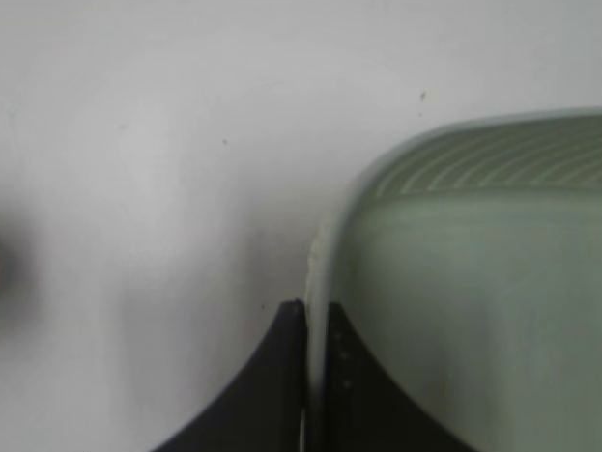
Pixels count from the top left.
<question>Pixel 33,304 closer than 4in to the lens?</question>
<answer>No.</answer>
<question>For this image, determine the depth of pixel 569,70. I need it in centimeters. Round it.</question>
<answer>24</answer>
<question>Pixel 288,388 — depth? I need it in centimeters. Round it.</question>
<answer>8</answer>
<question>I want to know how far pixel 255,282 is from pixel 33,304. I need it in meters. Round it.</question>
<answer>0.10</answer>
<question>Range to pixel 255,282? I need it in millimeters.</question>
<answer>226</answer>
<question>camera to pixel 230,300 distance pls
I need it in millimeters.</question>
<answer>225</answer>
